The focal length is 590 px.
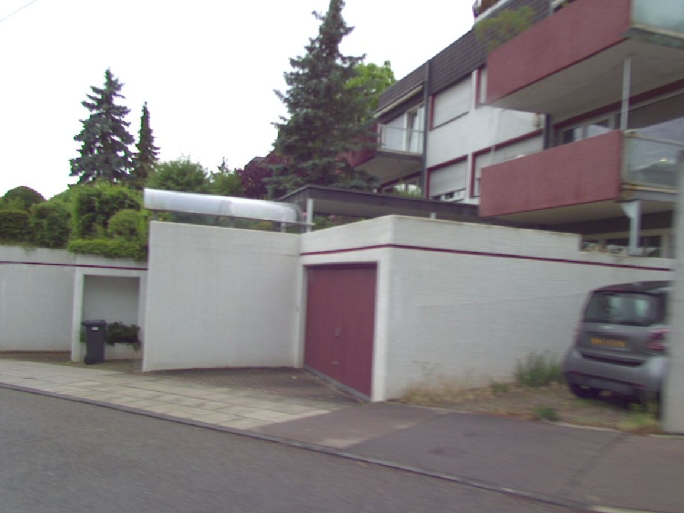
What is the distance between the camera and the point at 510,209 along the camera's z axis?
1292cm

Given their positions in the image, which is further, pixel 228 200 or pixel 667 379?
pixel 228 200

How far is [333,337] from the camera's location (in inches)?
424

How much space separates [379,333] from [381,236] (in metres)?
1.38

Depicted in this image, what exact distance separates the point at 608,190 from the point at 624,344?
422 cm

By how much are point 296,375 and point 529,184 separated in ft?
20.1

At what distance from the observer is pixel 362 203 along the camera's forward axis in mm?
13563

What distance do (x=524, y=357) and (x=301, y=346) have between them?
493cm

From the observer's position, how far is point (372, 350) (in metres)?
9.04

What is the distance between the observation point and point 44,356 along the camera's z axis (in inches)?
570

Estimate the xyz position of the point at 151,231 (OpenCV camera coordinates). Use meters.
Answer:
(-3.75, -0.47, 11.69)

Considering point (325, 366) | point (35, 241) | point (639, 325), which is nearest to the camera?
point (639, 325)

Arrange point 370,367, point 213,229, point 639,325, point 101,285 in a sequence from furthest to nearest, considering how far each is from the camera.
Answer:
point 101,285 → point 213,229 → point 370,367 → point 639,325

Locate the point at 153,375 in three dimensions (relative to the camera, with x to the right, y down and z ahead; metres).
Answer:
(-3.29, 2.03, 10.25)

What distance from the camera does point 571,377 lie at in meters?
7.53

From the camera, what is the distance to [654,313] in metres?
6.60

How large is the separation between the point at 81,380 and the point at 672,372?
28.1ft

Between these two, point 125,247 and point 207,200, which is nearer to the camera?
point 125,247

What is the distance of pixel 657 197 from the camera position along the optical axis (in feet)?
33.4

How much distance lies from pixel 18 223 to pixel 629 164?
15189 millimetres

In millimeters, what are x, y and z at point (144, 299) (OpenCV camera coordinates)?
(-4551, 976, 13650)

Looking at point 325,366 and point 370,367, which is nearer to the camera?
point 370,367

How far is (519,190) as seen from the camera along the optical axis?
1261cm
